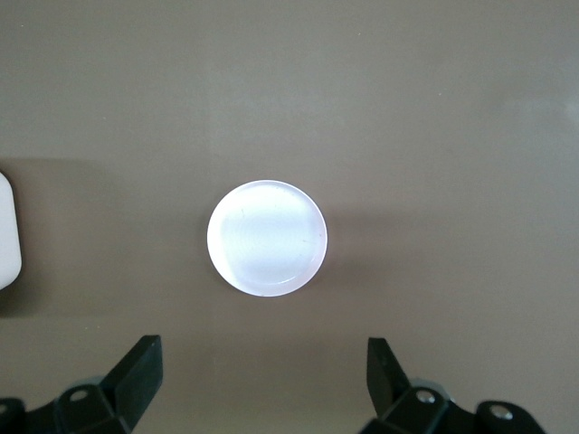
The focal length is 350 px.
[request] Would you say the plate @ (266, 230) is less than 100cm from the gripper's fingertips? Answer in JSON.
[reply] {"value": true}
